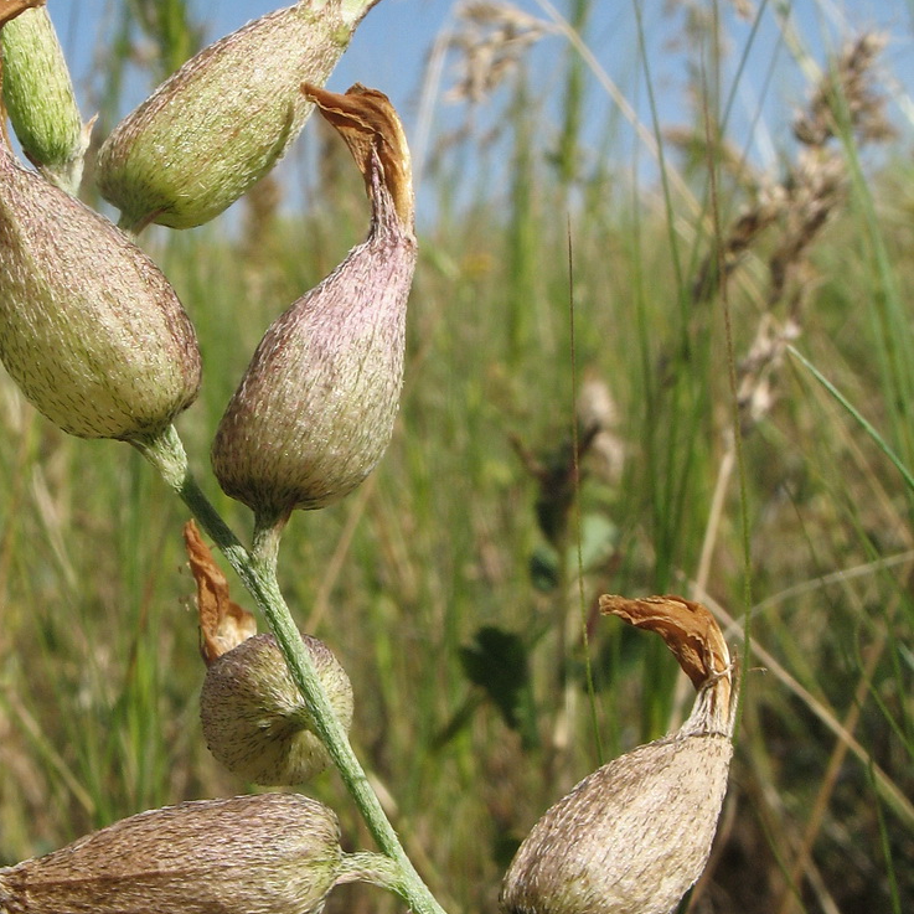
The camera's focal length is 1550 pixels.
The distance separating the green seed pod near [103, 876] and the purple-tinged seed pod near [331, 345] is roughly 2.8 centimetres.
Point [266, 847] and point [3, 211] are 3.4 centimetres apart.
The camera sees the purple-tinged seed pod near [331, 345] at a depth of 7.6 centimetres.
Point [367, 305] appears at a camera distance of 7.8 centimetres.
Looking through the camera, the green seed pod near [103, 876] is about 7.3 centimetres away.
